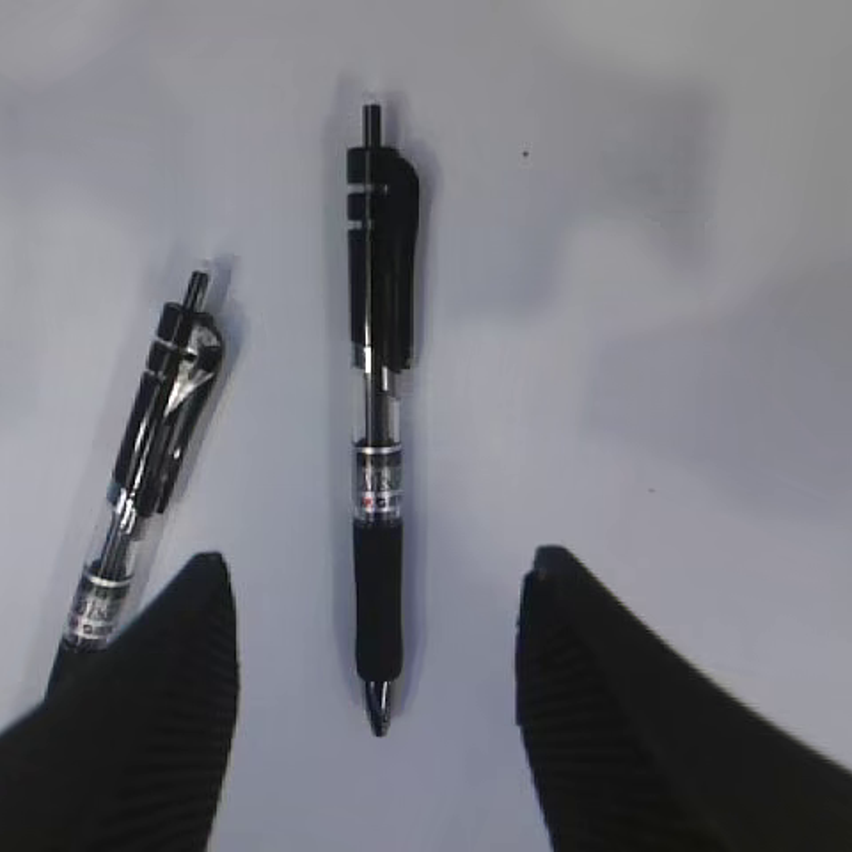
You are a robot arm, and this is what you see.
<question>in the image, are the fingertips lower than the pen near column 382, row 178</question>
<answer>yes</answer>
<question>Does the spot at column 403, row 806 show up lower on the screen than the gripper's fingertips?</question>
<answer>yes</answer>
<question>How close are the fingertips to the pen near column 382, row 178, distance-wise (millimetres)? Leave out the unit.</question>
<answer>98</answer>
